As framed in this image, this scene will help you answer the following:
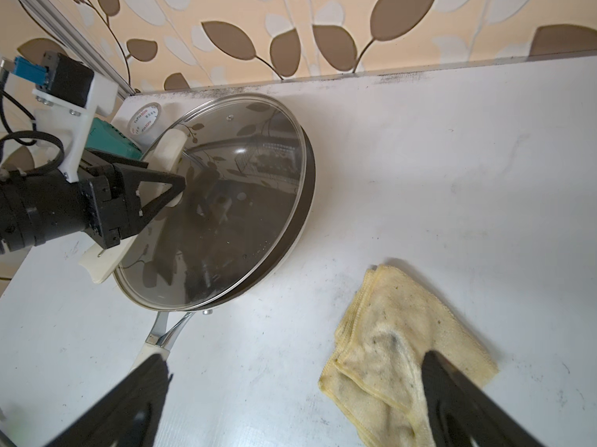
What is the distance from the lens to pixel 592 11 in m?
0.372

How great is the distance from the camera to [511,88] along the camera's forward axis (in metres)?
0.396

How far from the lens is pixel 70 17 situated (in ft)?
1.740

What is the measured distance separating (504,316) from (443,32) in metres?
0.412

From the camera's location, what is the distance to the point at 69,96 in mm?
210

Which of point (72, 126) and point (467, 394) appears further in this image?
point (72, 126)

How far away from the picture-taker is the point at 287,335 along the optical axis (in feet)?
1.124

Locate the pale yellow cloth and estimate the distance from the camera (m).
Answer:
(386, 343), 0.280 m

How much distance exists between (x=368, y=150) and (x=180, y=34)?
1.415ft

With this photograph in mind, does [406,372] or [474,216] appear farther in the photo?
[474,216]

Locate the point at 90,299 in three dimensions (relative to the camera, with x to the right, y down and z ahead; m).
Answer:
(-0.380, 0.130, 0.463)

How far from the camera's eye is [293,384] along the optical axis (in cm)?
31.8

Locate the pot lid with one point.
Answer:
[235, 194]

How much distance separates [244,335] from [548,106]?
0.504 meters

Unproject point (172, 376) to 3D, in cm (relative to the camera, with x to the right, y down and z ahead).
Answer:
(-17.7, 20.0, 36.2)

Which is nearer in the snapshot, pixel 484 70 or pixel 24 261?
pixel 484 70

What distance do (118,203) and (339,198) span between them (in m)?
0.282

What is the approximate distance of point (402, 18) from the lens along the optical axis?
42.9cm

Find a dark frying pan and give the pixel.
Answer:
(294, 232)

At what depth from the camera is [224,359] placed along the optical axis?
0.352 metres
